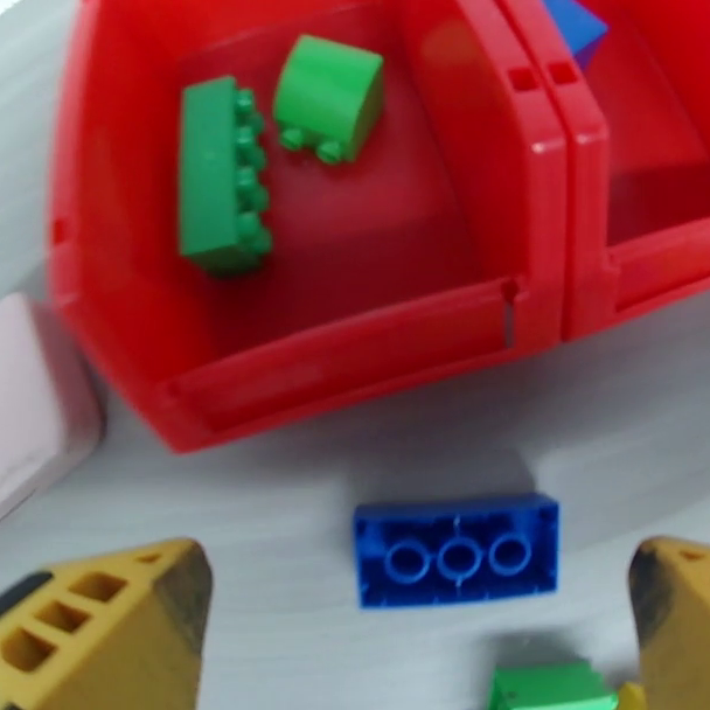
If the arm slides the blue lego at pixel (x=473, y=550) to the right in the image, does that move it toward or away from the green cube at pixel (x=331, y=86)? away from
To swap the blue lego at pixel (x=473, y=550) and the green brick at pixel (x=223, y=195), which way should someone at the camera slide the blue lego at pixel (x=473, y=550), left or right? left
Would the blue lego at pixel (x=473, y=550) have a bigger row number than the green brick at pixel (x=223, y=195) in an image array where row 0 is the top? yes
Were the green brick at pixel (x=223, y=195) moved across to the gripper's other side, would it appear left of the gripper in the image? no
